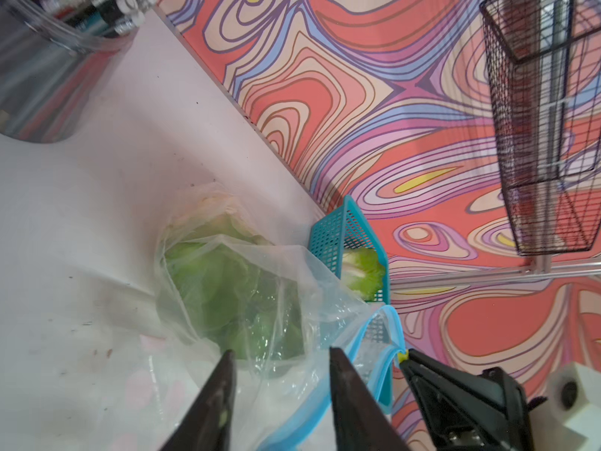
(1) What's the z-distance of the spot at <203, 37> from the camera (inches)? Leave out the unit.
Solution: 16.5
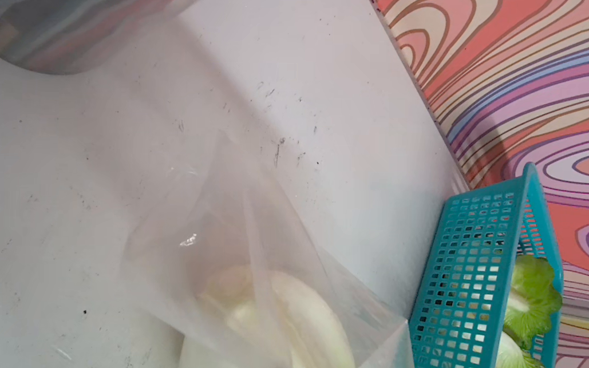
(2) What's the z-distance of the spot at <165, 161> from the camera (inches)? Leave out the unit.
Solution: 9.3
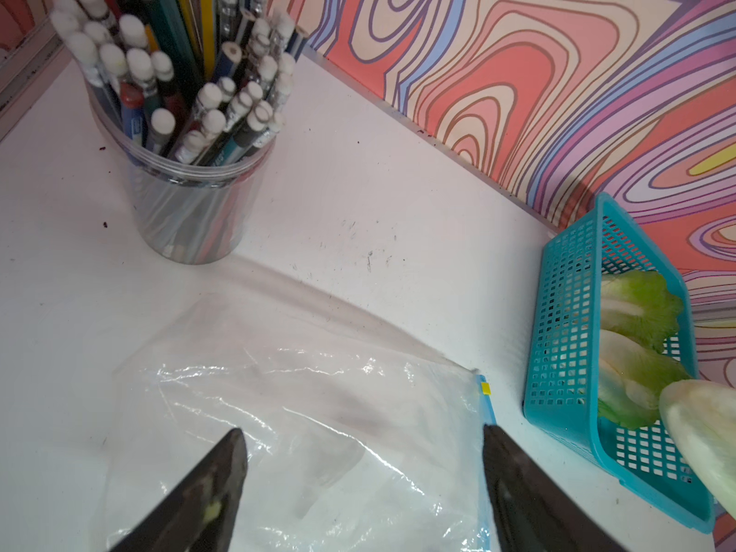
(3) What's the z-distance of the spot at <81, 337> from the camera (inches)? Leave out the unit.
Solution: 8.5
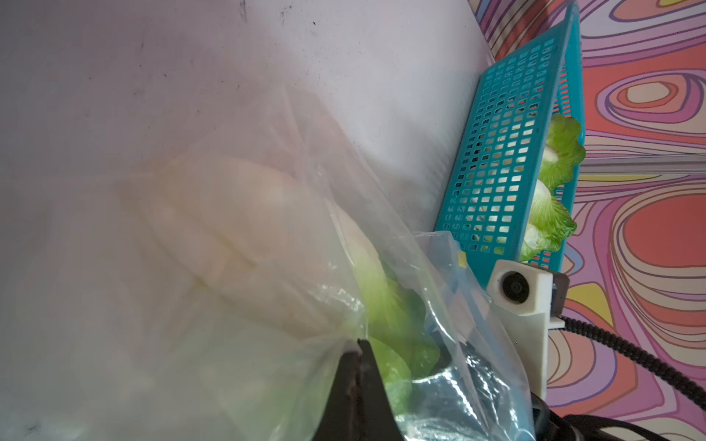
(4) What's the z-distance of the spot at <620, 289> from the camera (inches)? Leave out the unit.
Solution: 23.2
